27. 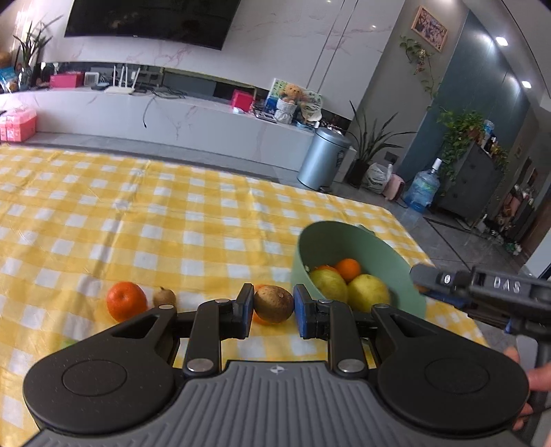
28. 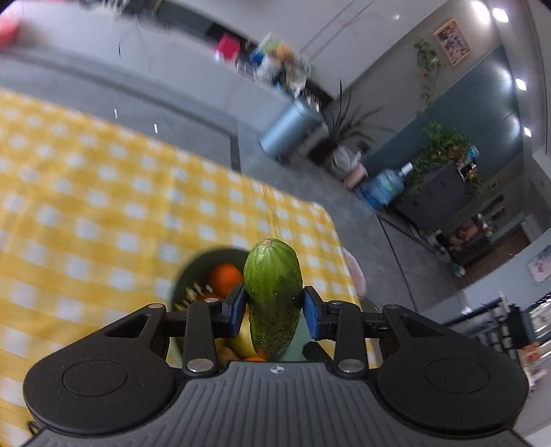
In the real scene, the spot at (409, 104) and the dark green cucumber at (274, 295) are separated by 243 centimeters, point to point.
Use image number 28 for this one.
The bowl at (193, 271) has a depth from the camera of 27 centimeters.
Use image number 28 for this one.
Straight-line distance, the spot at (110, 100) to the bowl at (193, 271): 120 centimeters.
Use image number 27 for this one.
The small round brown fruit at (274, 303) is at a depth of 13 centimeters.
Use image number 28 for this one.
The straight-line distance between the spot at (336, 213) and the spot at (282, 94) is 90 centimeters.
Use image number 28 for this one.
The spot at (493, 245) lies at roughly 366 centimeters from the camera.
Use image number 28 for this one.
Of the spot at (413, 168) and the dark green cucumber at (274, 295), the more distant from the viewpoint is the spot at (413, 168).
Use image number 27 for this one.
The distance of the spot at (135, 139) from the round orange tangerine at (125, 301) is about 157 centimeters.
